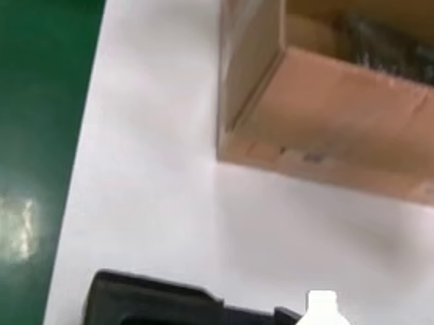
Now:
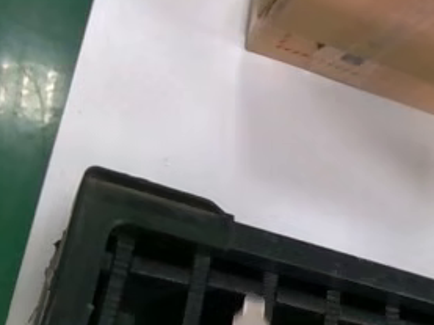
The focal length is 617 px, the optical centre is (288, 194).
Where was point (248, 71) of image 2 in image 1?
[222, 179]
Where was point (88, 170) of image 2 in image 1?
[97, 273]
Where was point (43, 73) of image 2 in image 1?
[26, 205]
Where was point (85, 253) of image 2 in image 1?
out of view
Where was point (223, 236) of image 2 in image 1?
[216, 319]
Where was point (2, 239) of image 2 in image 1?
out of view
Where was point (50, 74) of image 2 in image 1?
[34, 206]
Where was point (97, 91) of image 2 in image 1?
[90, 212]
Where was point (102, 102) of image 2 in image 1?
[95, 221]
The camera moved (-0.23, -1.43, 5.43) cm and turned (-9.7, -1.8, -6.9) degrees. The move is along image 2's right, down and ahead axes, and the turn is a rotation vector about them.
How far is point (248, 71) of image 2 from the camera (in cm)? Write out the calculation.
In image 1: (222, 179)
Lens distortion: small
Without the rotation = (222, 179) rotated by (9.7, 1.8, 6.9) degrees = (249, 67)
Shift in y = 67 - 71 = -4 px, too small to triangulate
Depth ~ 52.5 cm
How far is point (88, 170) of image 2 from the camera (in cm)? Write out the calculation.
In image 1: (97, 273)
Lens distortion: small
Without the rotation = (97, 273) rotated by (9.7, 1.8, 6.9) degrees = (117, 146)
Shift in x = 117 - 88 = 29 px
Pixels from centre = 117 - 288 = -171 px
Depth = (focal length * move right - pixels from centre * move ahead) / shift = (617 * (-0.23) - (-171) * 5.43) / 29 = (-141.91 - (-928.53)) / 29 = 786.62 / 29 = 27.1 cm
